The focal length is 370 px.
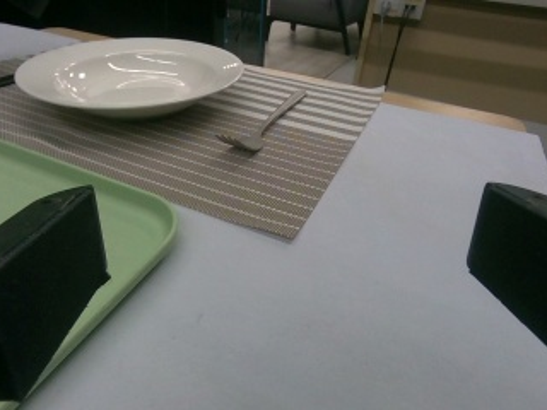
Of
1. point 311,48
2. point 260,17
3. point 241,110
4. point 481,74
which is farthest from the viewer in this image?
point 311,48

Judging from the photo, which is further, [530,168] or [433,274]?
[530,168]

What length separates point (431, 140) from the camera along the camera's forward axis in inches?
13.82

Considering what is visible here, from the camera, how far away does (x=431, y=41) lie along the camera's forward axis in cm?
136.8

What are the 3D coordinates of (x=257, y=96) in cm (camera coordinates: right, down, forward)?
(-1.8, -12.1, 41.2)

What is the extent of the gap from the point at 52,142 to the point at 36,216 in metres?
0.275

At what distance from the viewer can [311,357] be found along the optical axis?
0.165 m

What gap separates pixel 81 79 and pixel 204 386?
0.350 m

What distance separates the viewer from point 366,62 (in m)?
1.476

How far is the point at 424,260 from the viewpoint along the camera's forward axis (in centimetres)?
22.1

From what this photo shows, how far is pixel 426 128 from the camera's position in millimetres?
372

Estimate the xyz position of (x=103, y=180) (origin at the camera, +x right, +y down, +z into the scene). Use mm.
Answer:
(-113, -16, 242)

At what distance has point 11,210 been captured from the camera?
22.3cm

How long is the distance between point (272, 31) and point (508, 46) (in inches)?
112.10

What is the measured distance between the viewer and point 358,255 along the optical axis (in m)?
0.220

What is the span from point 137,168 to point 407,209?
0.655ft

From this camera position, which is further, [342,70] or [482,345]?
[342,70]

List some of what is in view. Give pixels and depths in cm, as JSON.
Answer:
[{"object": "fork", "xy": [252, 142], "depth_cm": 31.9}]
